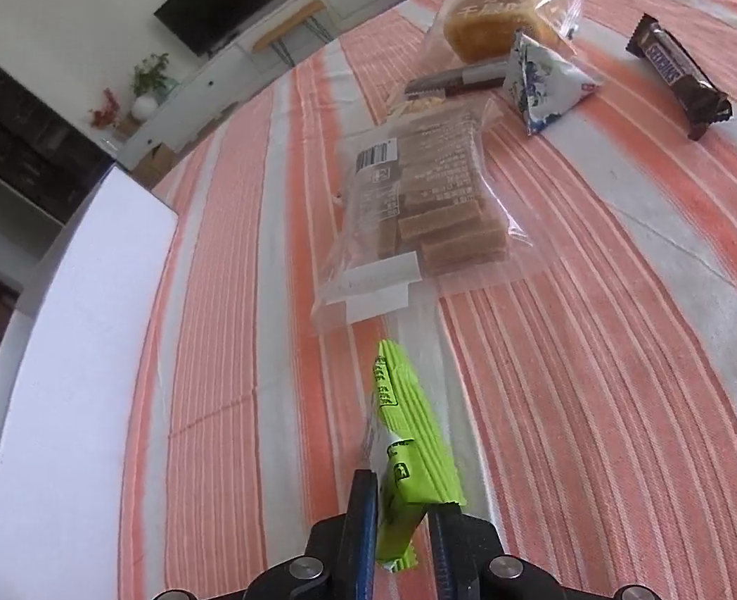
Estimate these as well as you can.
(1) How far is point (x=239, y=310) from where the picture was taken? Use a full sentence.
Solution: Point (x=239, y=310) sits 26.9 cm from the camera.
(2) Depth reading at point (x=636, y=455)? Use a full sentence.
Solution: From the viewpoint of this photo, point (x=636, y=455) is 10.8 cm away.
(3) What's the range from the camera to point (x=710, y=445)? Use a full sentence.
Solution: Point (x=710, y=445) is at a depth of 9.5 cm.
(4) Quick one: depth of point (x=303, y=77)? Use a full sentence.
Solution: The distance between the camera and point (x=303, y=77) comes out to 48.5 cm.
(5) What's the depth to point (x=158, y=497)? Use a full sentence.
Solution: Point (x=158, y=497) is at a depth of 22.4 cm.
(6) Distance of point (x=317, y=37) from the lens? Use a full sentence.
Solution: The estimated depth of point (x=317, y=37) from the camera is 230.3 cm.
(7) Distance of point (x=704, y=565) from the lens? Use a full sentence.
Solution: The camera sees point (x=704, y=565) at a depth of 7.7 cm.
